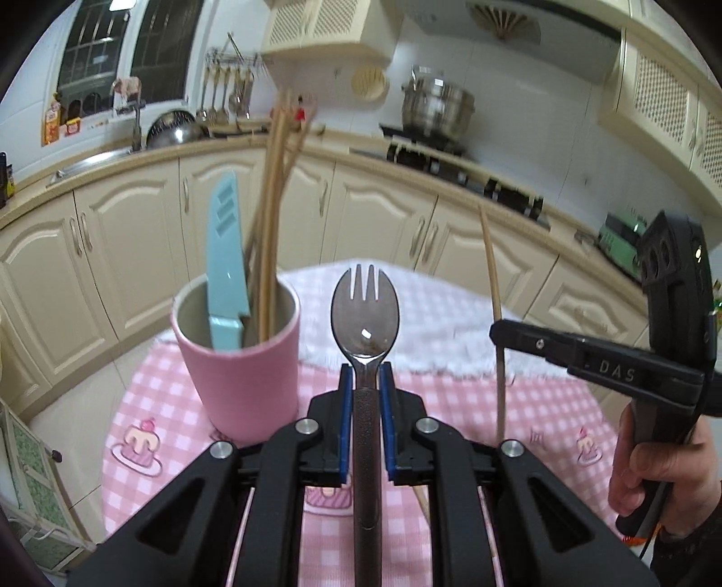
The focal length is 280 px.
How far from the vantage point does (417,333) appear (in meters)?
0.33

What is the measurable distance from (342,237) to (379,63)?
106.2cm

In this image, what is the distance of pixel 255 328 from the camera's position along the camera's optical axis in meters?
0.17

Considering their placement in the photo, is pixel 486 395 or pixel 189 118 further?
pixel 189 118

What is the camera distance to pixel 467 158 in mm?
1120

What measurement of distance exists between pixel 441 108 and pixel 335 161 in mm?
451

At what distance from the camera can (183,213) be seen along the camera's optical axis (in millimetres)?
892

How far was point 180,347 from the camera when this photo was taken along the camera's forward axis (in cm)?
13.0

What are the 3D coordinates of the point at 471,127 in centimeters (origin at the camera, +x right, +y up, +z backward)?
(52.0, 84.4, -107.5)

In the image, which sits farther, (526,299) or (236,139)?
(236,139)

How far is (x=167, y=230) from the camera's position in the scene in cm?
86.2

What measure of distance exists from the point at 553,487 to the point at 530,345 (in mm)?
117

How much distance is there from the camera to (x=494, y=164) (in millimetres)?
1107

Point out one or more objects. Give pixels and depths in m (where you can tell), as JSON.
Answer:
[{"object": "blue knife", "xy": [224, 252], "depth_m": 0.164}, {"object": "pink checked tablecloth", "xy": [149, 398], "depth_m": 0.183}, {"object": "held stick", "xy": [492, 280]}, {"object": "spork", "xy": [364, 311], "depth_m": 0.133}]

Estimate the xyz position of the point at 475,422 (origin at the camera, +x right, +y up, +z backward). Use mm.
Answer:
(110, -119, -241)

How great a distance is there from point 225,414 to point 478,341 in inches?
11.72

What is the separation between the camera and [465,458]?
2.47 inches
